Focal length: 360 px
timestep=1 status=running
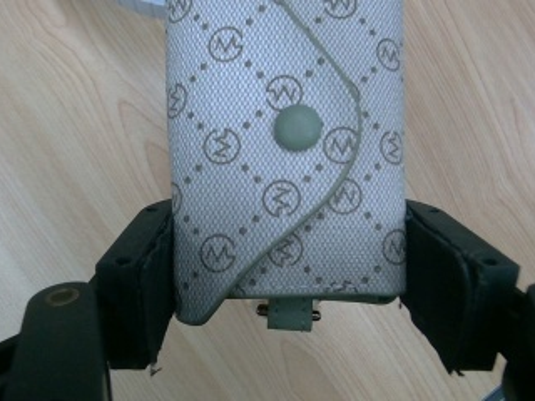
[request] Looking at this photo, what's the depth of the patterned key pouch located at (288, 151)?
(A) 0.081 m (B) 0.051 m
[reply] A
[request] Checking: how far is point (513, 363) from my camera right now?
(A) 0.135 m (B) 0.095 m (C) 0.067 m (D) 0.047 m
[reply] C
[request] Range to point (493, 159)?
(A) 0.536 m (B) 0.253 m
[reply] B
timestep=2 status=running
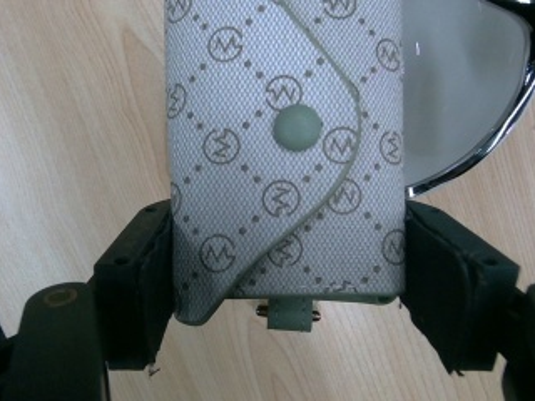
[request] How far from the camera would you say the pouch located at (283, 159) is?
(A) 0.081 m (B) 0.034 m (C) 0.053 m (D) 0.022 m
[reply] A
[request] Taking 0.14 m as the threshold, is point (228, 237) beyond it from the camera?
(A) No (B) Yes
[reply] A
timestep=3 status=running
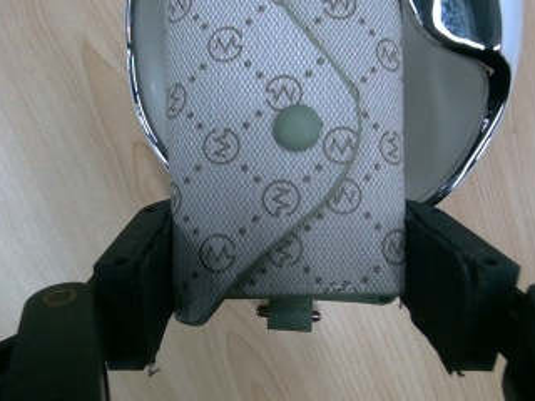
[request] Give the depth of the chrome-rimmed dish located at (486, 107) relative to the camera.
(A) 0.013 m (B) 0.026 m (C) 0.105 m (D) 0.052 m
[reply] C
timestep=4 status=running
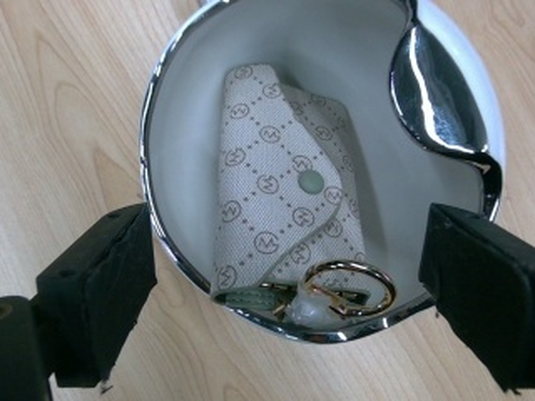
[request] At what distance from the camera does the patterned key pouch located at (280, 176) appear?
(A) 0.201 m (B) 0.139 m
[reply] B
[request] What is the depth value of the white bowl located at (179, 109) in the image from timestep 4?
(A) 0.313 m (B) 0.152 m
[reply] B
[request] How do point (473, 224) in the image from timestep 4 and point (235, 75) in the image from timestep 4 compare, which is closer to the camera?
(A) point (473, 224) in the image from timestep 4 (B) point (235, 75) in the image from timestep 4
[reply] A
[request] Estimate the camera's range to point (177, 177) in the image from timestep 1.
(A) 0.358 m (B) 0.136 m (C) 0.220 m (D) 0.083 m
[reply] D
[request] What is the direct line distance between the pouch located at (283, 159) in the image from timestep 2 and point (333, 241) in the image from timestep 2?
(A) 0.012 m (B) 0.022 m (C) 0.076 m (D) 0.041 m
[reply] B
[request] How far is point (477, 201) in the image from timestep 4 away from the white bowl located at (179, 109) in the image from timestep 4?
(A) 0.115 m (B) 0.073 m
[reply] A
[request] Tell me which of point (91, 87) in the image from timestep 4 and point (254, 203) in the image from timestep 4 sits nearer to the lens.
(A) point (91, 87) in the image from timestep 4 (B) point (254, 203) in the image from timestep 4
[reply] B
